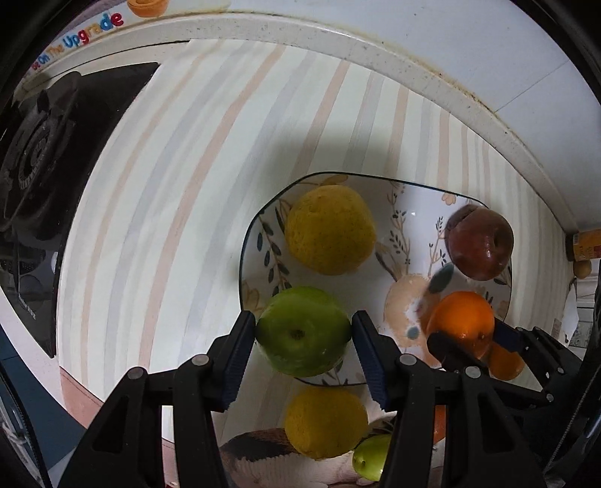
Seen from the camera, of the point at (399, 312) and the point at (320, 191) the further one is the point at (399, 312).
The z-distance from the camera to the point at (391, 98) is 20.8cm.
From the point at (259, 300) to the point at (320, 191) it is 8.2cm.
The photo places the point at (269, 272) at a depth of 16.1cm.
